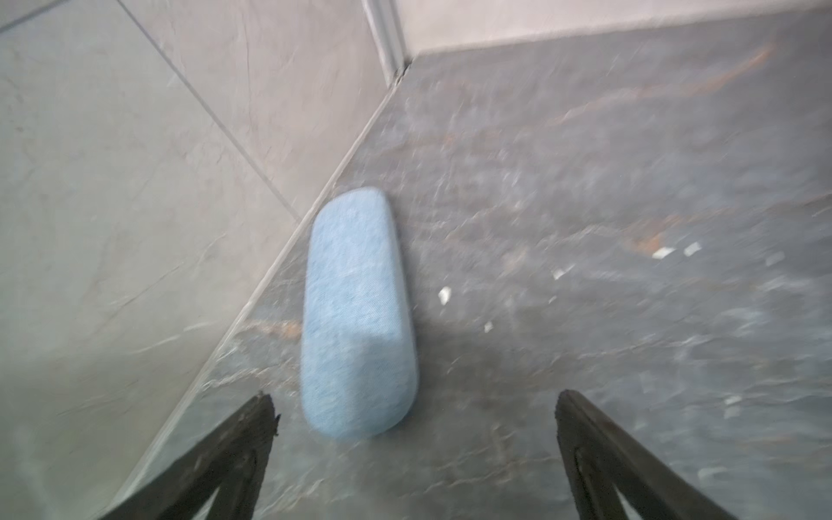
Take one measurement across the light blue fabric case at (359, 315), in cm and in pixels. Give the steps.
True size ≈ 15.6 cm
Edges: (359, 189), (359, 438)
Size in pixels = 438 - 189 = 249 px
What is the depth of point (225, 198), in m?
0.266
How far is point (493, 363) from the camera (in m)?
0.163
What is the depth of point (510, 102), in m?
0.294
